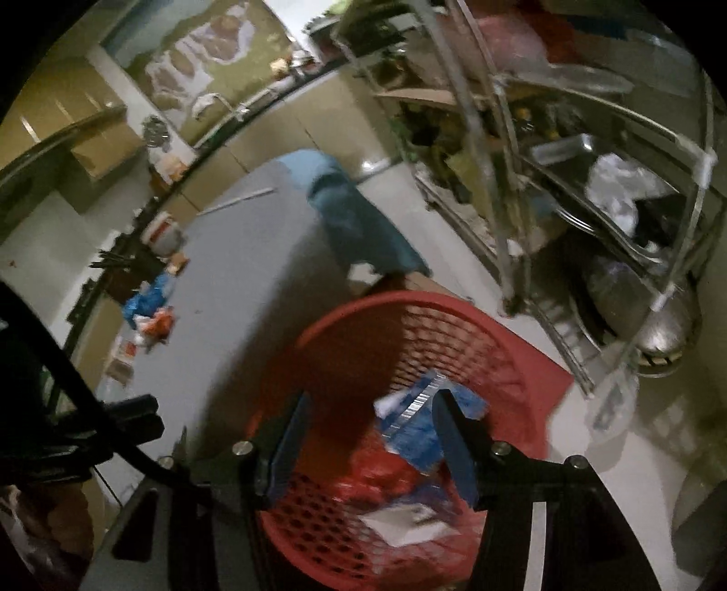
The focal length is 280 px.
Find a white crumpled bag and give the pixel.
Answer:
(613, 187)

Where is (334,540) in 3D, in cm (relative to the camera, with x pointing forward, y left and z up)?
(19.3, 2.9, -20.0)

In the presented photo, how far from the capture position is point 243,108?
143.3cm

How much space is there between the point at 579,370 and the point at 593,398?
8.1cm

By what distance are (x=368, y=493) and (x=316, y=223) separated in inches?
10.62

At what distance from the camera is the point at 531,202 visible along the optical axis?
48.4 cm

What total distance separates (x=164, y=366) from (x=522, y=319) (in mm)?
813

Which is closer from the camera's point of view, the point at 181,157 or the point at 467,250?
the point at 467,250

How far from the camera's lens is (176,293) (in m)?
0.408

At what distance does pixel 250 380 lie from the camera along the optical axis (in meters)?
0.236

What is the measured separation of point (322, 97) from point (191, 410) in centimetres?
160.3

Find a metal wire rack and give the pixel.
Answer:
(547, 187)

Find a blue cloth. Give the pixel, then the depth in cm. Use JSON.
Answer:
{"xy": [359, 218], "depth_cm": 36.3}

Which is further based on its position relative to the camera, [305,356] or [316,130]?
[316,130]

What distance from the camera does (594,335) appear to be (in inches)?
16.76

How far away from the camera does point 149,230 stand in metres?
0.554

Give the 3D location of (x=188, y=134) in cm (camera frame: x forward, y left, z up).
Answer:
(147.3, 137.9, 144.2)

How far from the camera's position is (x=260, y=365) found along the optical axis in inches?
9.50

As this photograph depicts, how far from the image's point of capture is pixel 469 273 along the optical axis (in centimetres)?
88.2

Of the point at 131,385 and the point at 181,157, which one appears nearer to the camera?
the point at 131,385
